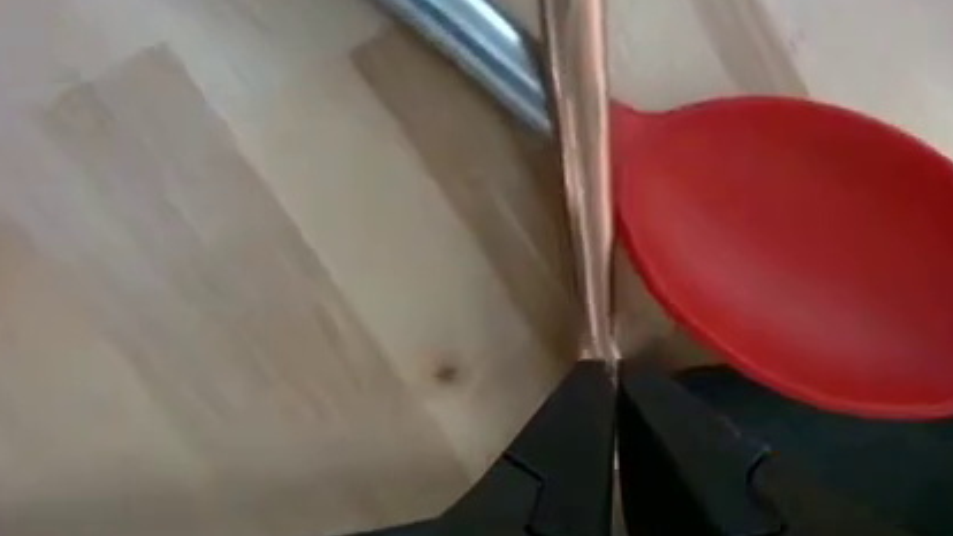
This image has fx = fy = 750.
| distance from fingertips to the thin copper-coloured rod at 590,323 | 2.8 inches. |
